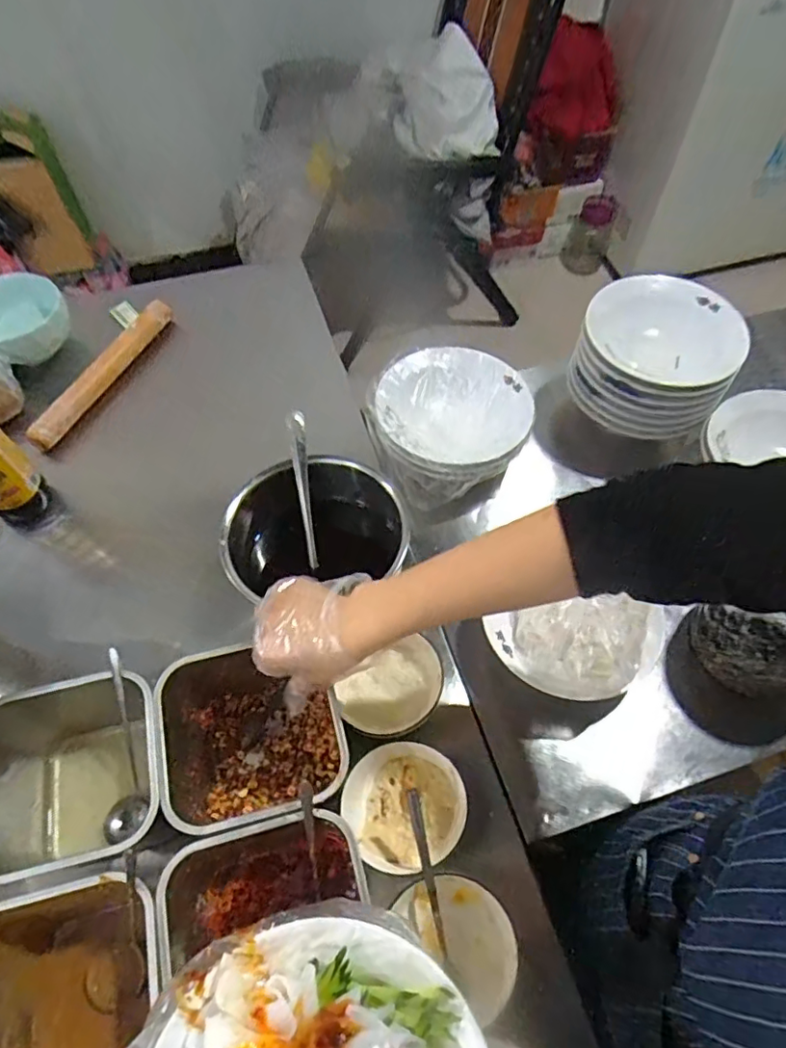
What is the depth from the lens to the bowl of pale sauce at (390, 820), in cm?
54.5
